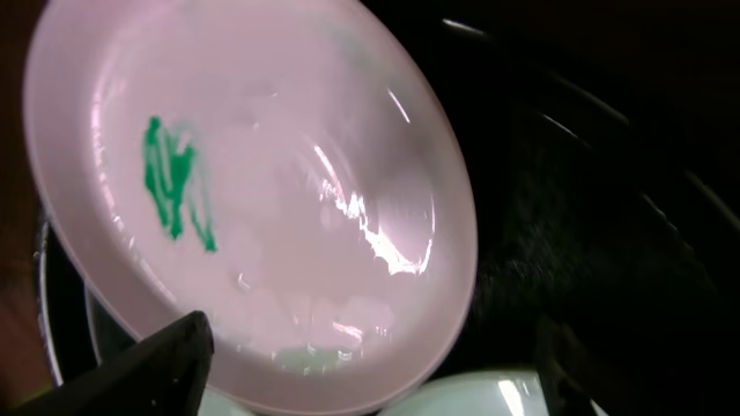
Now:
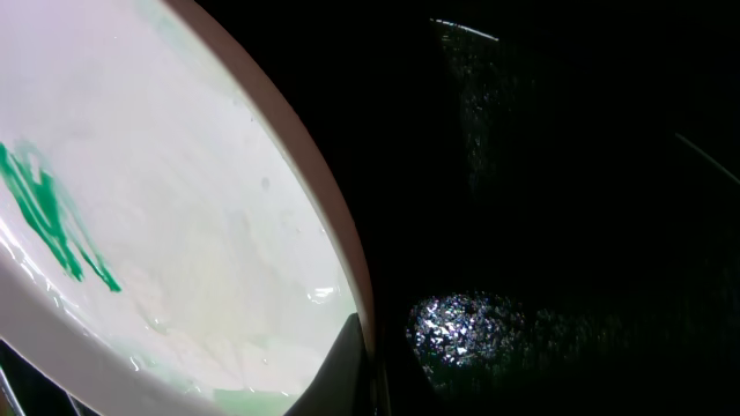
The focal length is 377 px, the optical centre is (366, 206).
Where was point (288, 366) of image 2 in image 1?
[328, 312]
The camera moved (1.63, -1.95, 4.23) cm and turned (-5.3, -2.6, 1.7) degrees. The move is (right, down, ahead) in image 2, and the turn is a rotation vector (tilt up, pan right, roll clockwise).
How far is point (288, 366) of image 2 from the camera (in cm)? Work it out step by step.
Match in image 1: (328, 312)
Lens distortion: small
Without the rotation = (328, 312) rotated by (5.3, 2.6, -1.7) degrees = (348, 276)
Disparity in y = 276 − 366 = -90 px
Pixels from centre = 276 − 206 = 70 px
Depth = (focal length × move down − pixels from centre × move ahead) / disparity = (377 × (-1.95) − 70 × 4.23) / (-90) = (-735.15 − 296.1) / (-90) = -1031.25 / (-90) = 11.5 cm
